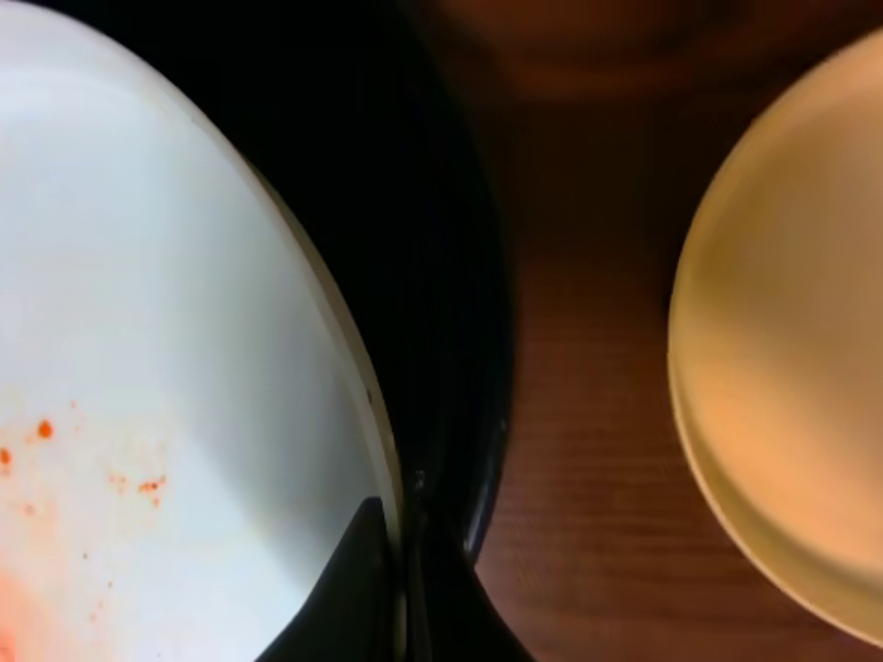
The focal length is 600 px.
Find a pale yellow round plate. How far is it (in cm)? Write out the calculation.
Pixel: (839, 368)
Edges: (826, 61), (826, 620)
Span in the image = 620 - 61 = 559 px
Actual span ≈ 16.1 cm
Depth = focal length * actual span / span in the image = 600 * 16.1 / 559 = 17.3 cm
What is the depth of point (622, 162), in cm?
18.5
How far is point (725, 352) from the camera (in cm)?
18.0
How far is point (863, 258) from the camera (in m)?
0.175
